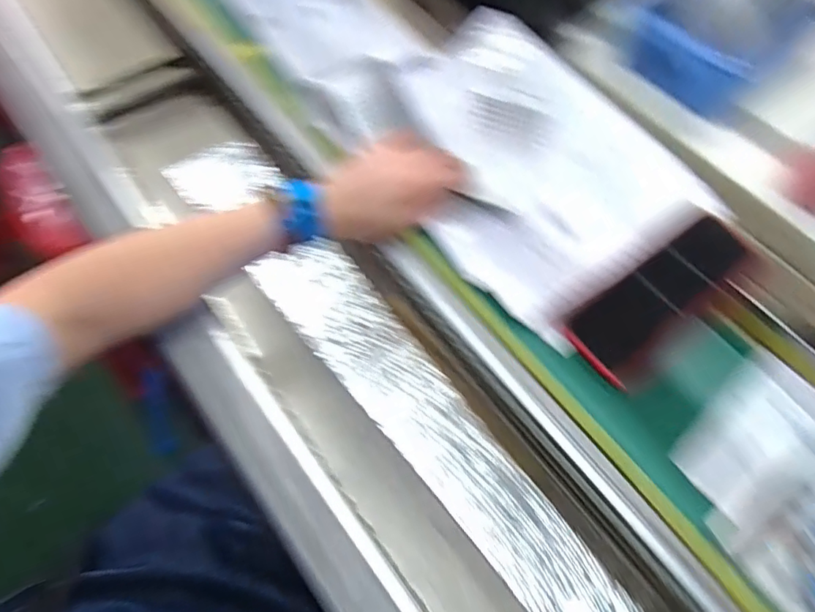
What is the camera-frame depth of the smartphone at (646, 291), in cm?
42.8
